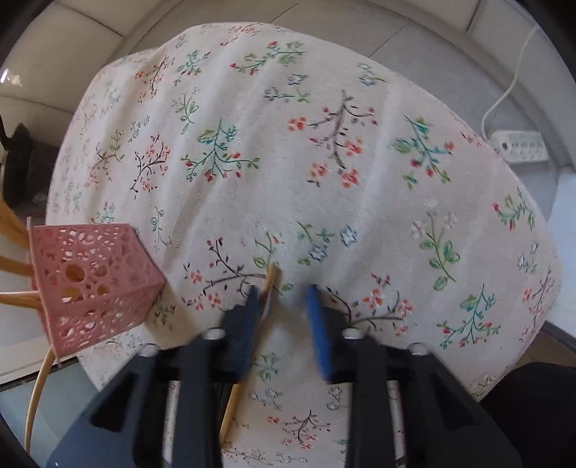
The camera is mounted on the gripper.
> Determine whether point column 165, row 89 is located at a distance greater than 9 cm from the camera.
yep
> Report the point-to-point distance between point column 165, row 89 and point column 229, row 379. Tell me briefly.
22 cm
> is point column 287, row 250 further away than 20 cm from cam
nope
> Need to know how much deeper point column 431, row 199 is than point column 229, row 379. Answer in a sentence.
Point column 431, row 199 is farther by 4 cm.
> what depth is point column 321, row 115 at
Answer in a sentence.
Point column 321, row 115 sits about 11 cm away.
